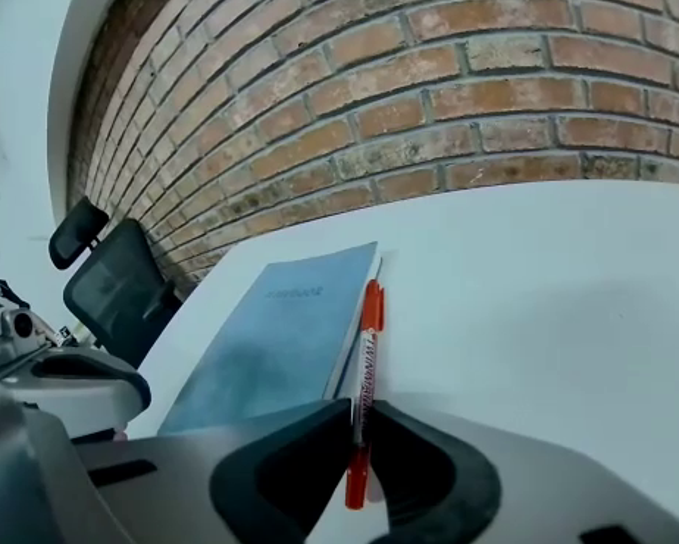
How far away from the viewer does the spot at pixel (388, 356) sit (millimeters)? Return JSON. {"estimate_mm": 128}
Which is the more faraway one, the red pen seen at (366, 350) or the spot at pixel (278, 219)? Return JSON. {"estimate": "spot at pixel (278, 219)"}
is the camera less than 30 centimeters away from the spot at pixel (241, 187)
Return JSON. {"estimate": false}
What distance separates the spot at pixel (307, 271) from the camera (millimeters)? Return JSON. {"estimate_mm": 218}
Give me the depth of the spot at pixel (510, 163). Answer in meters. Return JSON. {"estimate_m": 0.281}
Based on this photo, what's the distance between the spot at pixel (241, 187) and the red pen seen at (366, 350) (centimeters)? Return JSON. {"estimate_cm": 51.4}
